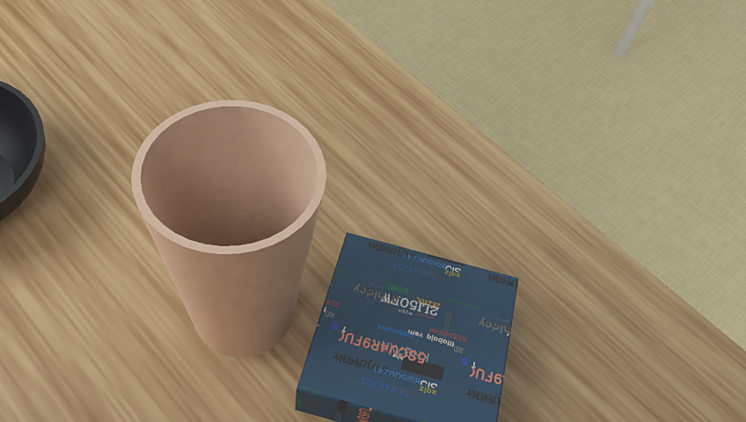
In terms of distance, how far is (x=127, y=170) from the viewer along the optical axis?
0.382 meters

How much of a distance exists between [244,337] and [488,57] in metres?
1.420

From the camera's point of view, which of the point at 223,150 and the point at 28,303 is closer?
the point at 223,150

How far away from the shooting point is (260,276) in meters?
0.257

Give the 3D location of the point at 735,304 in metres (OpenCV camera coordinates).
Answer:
(0.668, 0.173, 1.341)

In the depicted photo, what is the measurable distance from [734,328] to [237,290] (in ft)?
4.182

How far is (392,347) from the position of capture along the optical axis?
0.313m

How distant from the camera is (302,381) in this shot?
0.986ft

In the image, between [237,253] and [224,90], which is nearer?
[237,253]

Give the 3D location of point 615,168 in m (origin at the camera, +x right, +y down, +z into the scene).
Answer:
(0.497, -0.087, 1.493)

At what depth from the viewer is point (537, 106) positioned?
1.566 metres

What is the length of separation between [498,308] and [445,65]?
1.332 metres

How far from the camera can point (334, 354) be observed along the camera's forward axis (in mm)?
309

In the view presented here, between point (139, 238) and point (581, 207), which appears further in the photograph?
point (581, 207)

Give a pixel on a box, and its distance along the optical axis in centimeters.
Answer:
(408,338), 31.6 centimeters

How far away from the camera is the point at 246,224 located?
325mm

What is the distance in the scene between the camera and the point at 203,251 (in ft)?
0.770

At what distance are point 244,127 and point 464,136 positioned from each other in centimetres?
17.4
